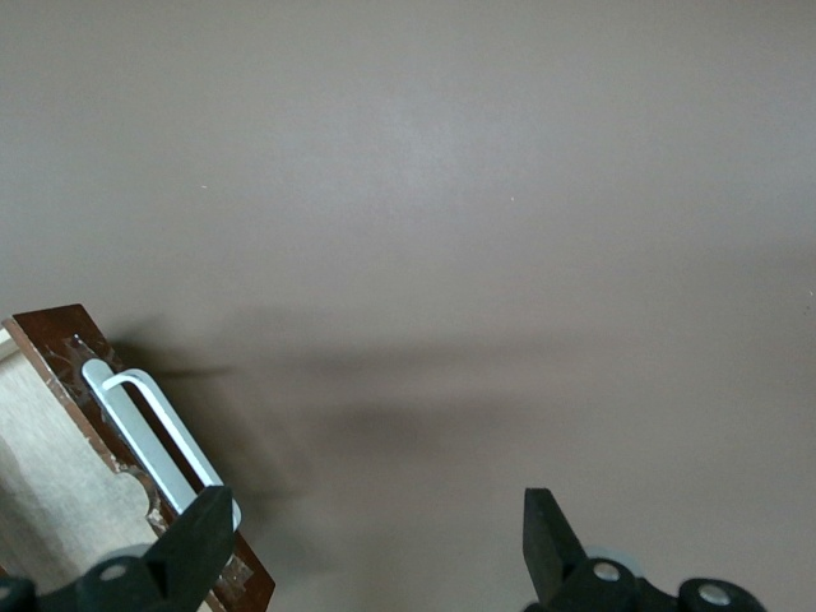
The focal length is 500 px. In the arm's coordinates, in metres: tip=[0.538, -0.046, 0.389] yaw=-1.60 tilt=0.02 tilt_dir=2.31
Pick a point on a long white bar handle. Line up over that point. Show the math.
Long white bar handle: pixel (106, 383)
Going straight down, the gripper lands at: (403, 296)
Offset right in the picture ~ -0.234 m
Offset up in the picture ~ -0.041 m
Picture right, in the arm's axes = (cos(yaw), sin(yaw)) = (cos(-1.60), sin(-1.60)) = (-0.029, -1.000)
Picture up, in the arm's axes = (-sin(yaw), cos(yaw)) = (1.000, -0.029)
Move = offset right * picture right + offset up * picture up = -0.234 * (-0.029, -1.000) + (-0.041) * (1.000, -0.029) = (-0.034, 0.235) m
Goal = tip + move = (0.538, -0.046) + (-0.034, 0.235) = (0.504, 0.189) m
Length of the move = sqrt((-0.034)**2 + 0.235**2) = 0.237 m
Lined up already (within 0.02 m)? 0.237 >= 0.02, so no
